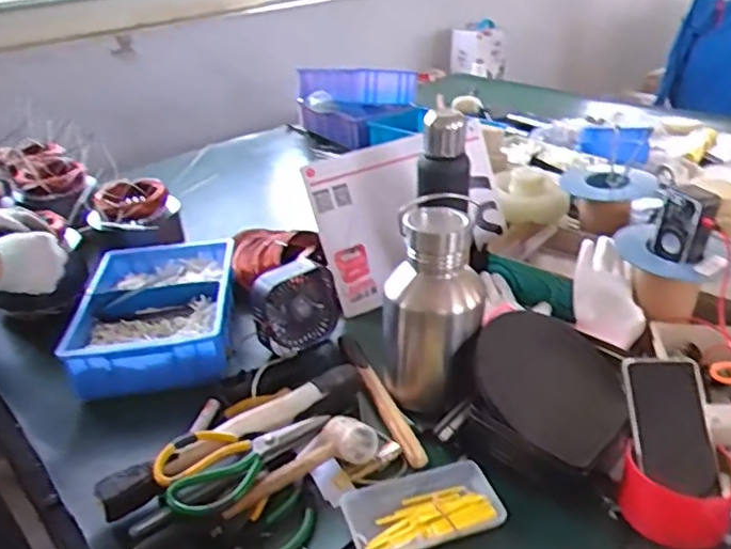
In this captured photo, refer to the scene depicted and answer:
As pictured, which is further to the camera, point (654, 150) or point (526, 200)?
point (654, 150)

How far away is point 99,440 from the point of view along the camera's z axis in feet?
2.842

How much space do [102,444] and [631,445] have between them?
65.8 centimetres

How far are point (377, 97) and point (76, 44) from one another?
0.899m

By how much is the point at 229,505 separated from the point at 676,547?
444mm

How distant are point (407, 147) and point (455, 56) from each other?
1820 mm

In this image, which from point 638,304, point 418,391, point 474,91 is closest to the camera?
point 418,391

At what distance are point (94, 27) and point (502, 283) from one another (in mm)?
1475

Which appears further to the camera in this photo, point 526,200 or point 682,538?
point 526,200

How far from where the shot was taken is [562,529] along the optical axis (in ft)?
2.119

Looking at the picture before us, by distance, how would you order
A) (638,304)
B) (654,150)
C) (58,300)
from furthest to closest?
(654,150), (58,300), (638,304)

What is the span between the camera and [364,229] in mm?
1071

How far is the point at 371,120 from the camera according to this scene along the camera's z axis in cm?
169.7

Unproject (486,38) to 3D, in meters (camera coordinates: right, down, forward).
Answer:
(0.498, -0.971, 2.653)

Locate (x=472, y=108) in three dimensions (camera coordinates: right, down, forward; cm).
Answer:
(32.1, -50.0, 193.6)

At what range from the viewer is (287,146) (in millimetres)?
1890

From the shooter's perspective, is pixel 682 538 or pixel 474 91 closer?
pixel 682 538

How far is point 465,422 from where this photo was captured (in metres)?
0.747

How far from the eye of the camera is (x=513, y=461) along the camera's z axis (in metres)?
0.701

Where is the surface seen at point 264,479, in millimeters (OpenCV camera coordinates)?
(-107, 216, 681)

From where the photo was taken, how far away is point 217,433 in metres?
0.719

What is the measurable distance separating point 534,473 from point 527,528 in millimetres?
62

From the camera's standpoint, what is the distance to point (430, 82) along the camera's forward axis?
234.3 centimetres
